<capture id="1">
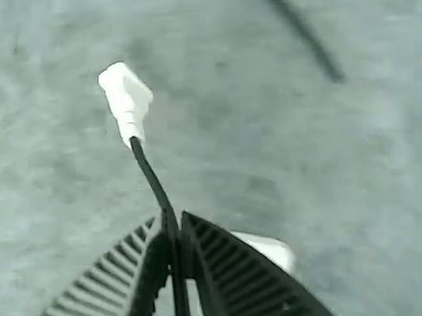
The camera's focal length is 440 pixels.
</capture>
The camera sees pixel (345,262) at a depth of 221 millimetres.
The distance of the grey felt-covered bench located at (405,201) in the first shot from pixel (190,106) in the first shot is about 116 millimetres.
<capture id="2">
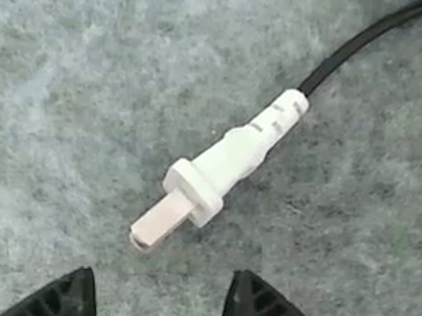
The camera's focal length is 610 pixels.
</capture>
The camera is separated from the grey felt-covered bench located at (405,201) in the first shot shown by 218 millimetres.
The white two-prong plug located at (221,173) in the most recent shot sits 140 millimetres from the camera.
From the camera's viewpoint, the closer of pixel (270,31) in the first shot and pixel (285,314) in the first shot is pixel (285,314) in the first shot.
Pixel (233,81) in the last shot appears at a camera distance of 157 millimetres.
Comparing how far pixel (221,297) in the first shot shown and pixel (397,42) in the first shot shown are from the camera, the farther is pixel (397,42) in the first shot shown.
